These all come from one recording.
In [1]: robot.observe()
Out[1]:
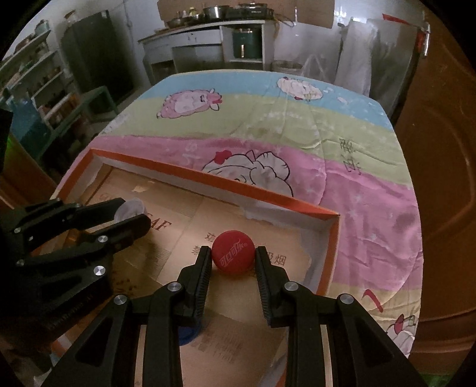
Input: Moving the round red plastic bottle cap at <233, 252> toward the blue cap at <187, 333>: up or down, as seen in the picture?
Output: down
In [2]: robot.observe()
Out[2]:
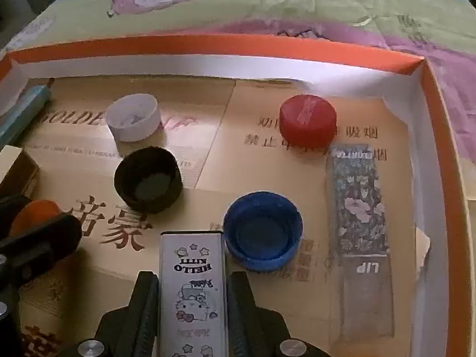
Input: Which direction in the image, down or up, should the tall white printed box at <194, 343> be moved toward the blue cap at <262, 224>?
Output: up
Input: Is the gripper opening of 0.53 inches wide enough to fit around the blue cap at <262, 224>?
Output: Nope.
